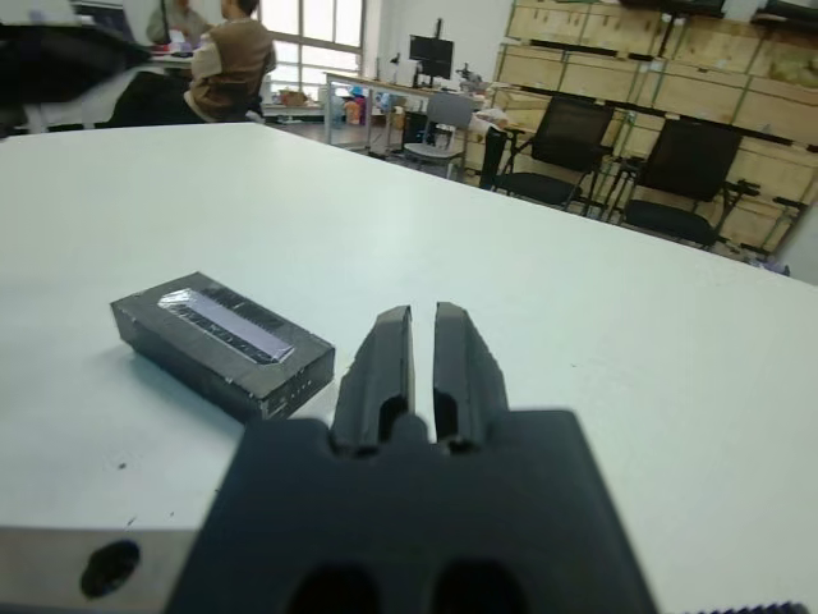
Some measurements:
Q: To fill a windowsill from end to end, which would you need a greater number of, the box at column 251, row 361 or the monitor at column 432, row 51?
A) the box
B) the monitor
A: A
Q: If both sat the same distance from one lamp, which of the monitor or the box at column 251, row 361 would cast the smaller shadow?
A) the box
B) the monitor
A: A
